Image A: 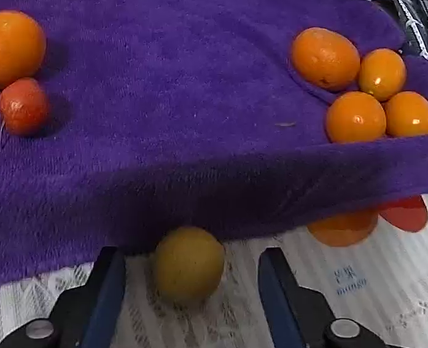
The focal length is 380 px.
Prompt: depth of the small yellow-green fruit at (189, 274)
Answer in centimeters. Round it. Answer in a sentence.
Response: Measured from the camera, the small yellow-green fruit at (189, 274) is 11 cm away.

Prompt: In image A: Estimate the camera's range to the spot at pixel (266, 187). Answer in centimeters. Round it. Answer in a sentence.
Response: The depth of the spot at pixel (266, 187) is 13 cm.

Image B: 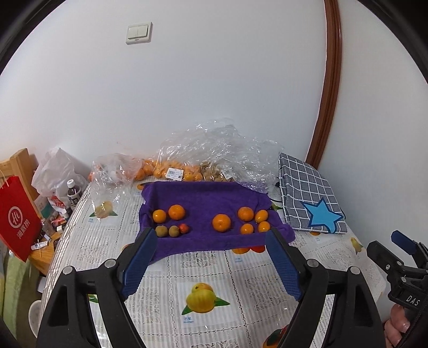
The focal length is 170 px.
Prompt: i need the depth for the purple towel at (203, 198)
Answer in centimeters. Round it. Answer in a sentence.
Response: The range from the camera to the purple towel at (203, 198) is 49 cm.

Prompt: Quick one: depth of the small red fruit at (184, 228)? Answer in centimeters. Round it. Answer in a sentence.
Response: From the viewpoint of this photo, the small red fruit at (184, 228) is 36 cm away.

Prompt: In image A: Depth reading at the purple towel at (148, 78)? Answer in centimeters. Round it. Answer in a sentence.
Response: The purple towel at (148, 78) sits 19 cm from the camera.

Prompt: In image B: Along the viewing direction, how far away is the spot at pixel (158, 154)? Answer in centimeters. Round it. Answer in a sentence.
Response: Along the camera's viewing axis, the spot at pixel (158, 154) is 56 cm out.

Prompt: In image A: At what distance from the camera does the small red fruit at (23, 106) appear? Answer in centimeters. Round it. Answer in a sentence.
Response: The estimated depth of the small red fruit at (23, 106) from the camera is 13 cm.

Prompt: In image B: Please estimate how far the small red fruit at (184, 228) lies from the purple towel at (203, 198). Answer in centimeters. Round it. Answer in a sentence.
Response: The distance separating the small red fruit at (184, 228) and the purple towel at (203, 198) is roughly 14 cm.

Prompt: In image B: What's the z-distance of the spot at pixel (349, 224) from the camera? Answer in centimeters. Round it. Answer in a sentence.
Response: The scene depth at the spot at pixel (349, 224) is 50 cm.

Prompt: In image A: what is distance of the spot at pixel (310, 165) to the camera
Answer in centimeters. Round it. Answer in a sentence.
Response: Seen from the camera, the spot at pixel (310, 165) lies at a depth of 13 cm.

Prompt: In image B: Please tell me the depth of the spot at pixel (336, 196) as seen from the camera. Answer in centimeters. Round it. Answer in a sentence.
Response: Along the camera's viewing axis, the spot at pixel (336, 196) is 59 cm out.

